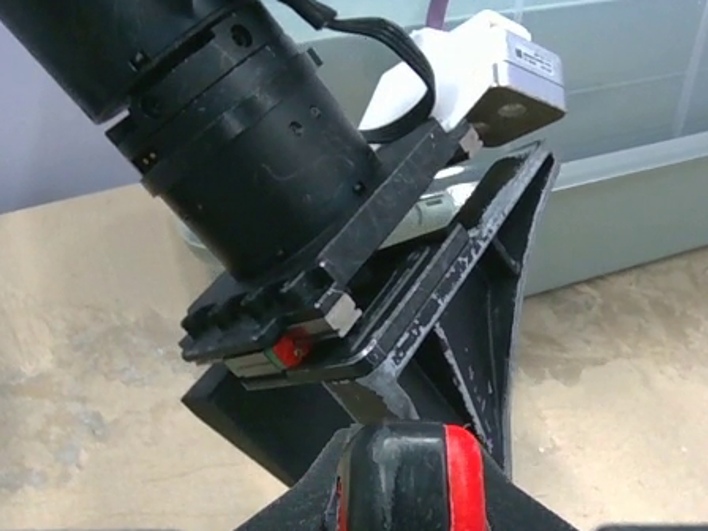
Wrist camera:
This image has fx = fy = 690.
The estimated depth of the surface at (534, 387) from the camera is 380 millimetres.
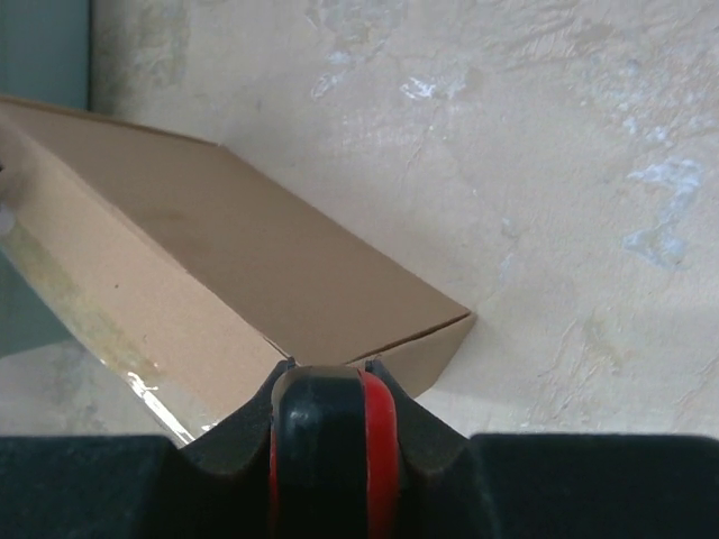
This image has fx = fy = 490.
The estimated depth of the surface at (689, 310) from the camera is 262 millimetres.
